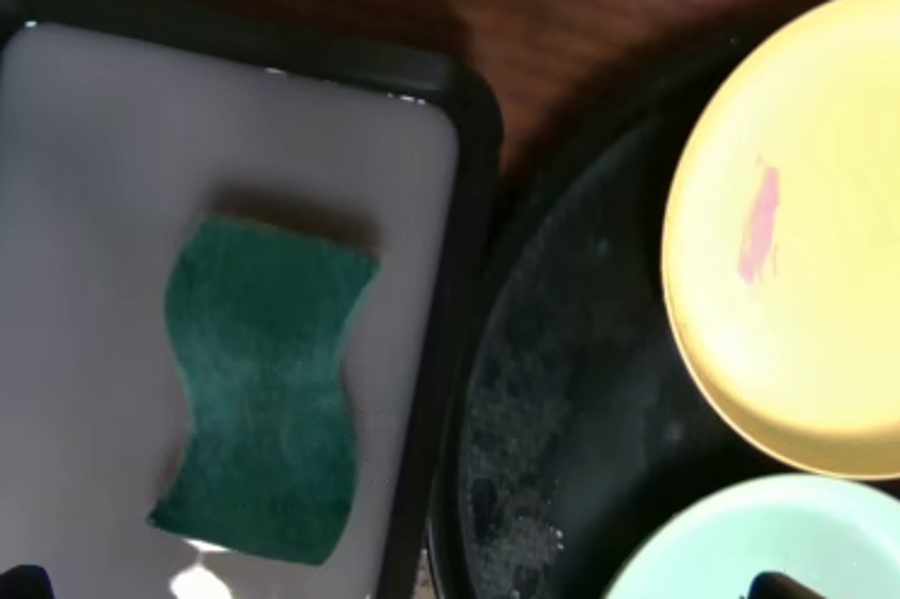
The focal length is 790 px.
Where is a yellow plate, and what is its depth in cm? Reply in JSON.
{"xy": [896, 224], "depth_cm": 31.5}
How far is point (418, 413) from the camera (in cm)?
30.0
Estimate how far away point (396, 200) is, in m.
0.30
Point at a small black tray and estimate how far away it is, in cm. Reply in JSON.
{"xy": [590, 440], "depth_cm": 31.5}
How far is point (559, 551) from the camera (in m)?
0.32
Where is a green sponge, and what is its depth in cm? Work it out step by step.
Position in the image: (265, 284)
Endpoints: (246, 550), (275, 229)
Apparent size = sqrt((275 - 246)**2 + (550 - 229)**2) = 322 px
Physical size ~ 11.1 cm
Distance from the camera = focal length * physical size / apparent size = 790 * 11.1 / 322 = 27.2 cm
